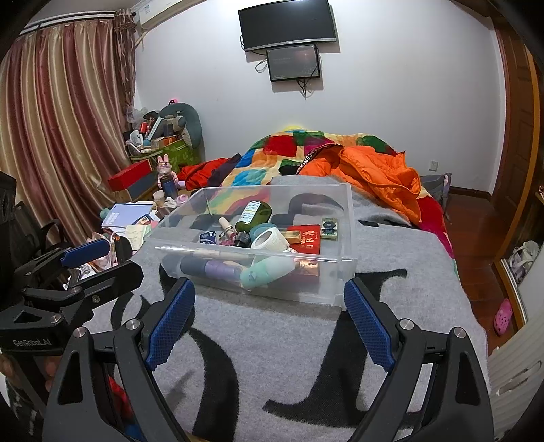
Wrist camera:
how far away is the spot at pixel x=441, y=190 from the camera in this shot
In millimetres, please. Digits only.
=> 1213
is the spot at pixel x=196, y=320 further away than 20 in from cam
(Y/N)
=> N
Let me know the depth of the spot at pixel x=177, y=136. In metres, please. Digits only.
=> 1.717
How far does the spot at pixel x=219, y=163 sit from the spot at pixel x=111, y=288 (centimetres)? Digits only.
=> 130.0
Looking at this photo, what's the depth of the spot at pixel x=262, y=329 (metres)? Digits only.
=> 0.198
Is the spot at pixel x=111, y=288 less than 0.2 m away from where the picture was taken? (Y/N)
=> Y
